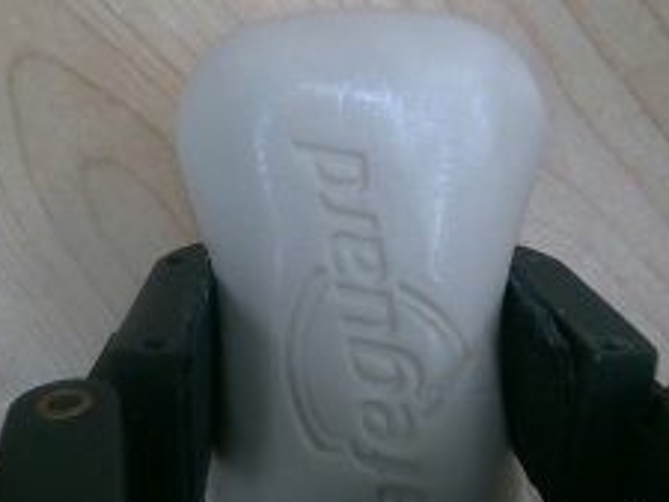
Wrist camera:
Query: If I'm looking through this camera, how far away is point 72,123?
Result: 0.109 m
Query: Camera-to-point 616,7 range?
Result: 0.111 m
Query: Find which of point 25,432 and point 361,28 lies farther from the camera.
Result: point 361,28
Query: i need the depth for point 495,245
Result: 0.085 m
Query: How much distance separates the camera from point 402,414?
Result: 0.081 m
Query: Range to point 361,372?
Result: 0.081 m
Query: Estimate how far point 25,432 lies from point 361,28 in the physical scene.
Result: 0.060 m
